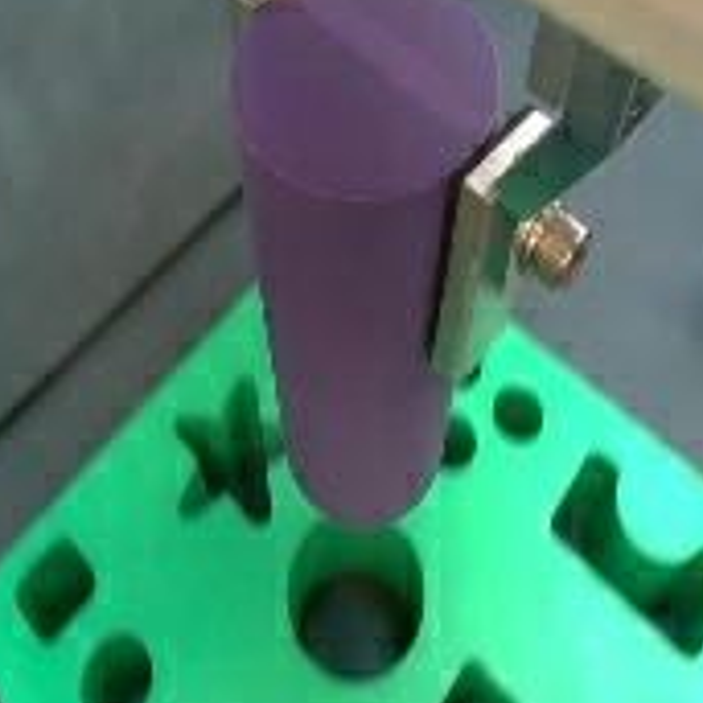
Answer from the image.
Q: Could you check which is nearer to the camera, the cylinder at (355, 261) or the point at (384, 602)?
A: The nearer one is the cylinder at (355, 261).
Q: Depth of the point at (347, 269) from the viewer?
A: Depth: 4.5 in.
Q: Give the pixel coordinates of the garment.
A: I don't see the garment anywhere in the frame.
